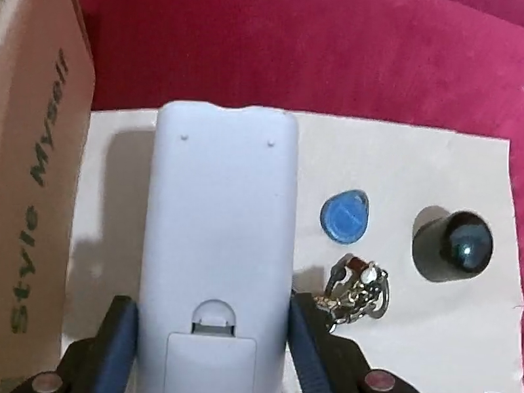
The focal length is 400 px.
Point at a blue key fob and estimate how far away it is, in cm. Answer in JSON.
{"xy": [344, 215], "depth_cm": 21.2}
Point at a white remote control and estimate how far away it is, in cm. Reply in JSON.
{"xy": [218, 271], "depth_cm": 11.3}
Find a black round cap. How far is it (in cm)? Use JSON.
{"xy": [454, 245], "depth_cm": 18.0}
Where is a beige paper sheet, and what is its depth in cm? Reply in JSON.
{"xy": [438, 166], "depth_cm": 22.7}
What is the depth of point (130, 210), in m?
0.21
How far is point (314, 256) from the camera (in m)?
0.21
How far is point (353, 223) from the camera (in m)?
0.21
